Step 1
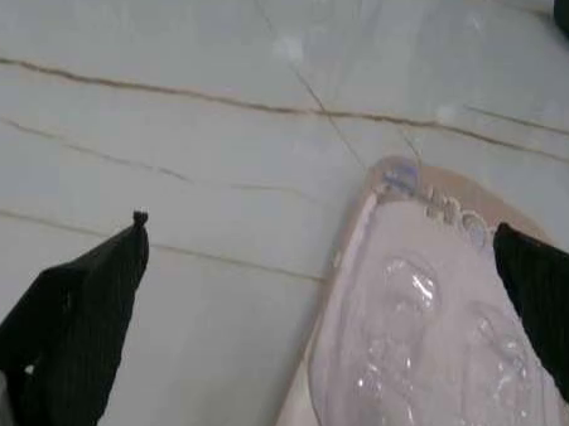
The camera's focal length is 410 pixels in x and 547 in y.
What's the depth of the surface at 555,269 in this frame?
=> Its depth is about 3.7 in.
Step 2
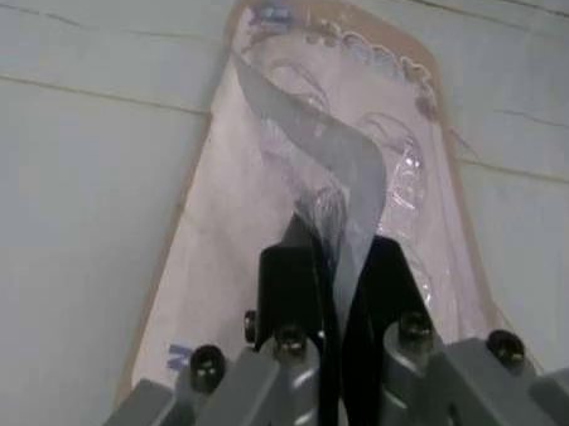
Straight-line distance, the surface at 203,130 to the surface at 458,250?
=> About 4.2 in, straight-line.
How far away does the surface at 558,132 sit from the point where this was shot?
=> 8.4 in or so.
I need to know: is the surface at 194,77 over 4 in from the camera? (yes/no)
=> Yes
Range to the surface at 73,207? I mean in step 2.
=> Somewhere near 5.4 in.
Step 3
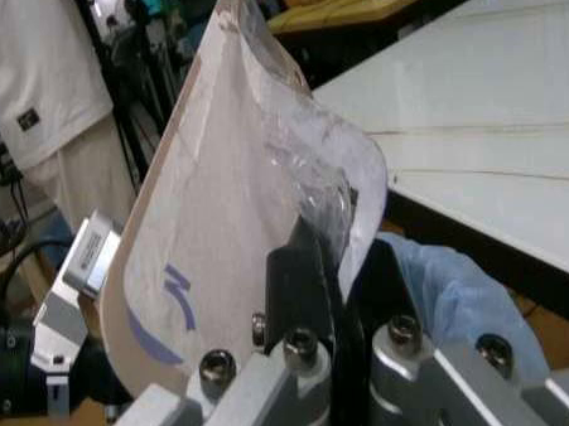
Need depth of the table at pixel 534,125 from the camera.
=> Looks like 15.6 in.
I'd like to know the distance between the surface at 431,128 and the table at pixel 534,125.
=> That's roughly 4.1 in.
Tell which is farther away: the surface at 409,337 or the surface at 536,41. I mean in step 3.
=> The farther one is the surface at 536,41.
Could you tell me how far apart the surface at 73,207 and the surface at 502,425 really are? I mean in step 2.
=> My estimate is 5.2 in.
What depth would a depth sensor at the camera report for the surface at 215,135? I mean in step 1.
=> About 9.3 in.
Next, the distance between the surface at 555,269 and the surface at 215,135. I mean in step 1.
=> Straight line: 7.1 in.
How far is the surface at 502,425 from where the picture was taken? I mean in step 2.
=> It's 2.6 in away.
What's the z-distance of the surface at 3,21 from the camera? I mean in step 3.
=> Somewhere near 34.6 in.
